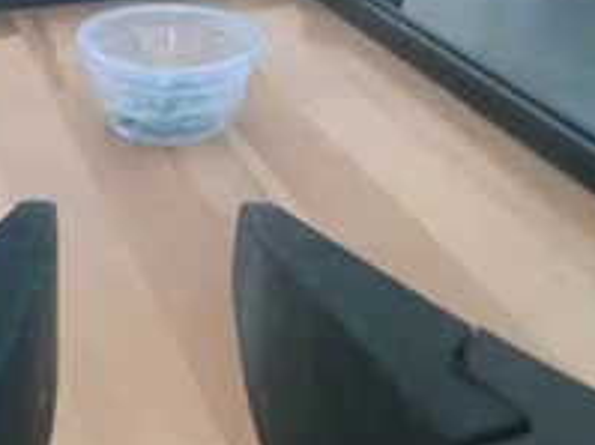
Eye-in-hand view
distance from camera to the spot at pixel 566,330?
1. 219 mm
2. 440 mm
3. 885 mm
2
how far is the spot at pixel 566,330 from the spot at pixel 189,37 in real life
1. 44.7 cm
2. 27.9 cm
2
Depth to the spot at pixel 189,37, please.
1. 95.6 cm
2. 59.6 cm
2
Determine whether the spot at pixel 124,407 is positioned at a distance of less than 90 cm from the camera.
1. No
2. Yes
2
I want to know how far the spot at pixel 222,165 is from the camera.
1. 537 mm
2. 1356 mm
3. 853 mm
1
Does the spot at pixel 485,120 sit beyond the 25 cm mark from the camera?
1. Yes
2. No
1
